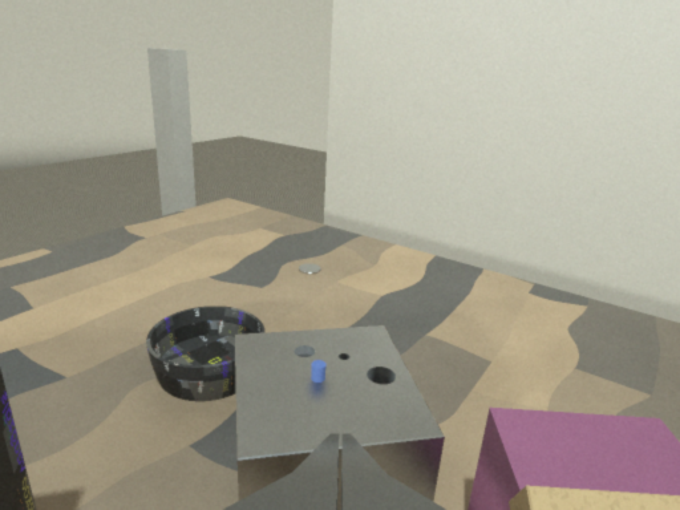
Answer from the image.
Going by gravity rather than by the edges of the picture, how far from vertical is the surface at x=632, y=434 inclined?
approximately 90 deg
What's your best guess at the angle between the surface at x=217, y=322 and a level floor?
approximately 82 deg
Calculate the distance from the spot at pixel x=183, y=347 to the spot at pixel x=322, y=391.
approximately 13.2 centimetres
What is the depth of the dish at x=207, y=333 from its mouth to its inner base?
approximately 1.9 centimetres
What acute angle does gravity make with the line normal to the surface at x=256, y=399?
approximately 0 deg
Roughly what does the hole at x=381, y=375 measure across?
approximately 1.3 centimetres
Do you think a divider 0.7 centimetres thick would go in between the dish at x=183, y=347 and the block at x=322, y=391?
yes
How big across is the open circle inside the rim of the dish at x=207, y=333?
approximately 6.2 centimetres
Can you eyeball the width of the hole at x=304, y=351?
approximately 1.0 centimetres
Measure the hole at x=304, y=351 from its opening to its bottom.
approximately 0.5 centimetres
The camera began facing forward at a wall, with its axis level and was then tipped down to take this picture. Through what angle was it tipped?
approximately 23 deg
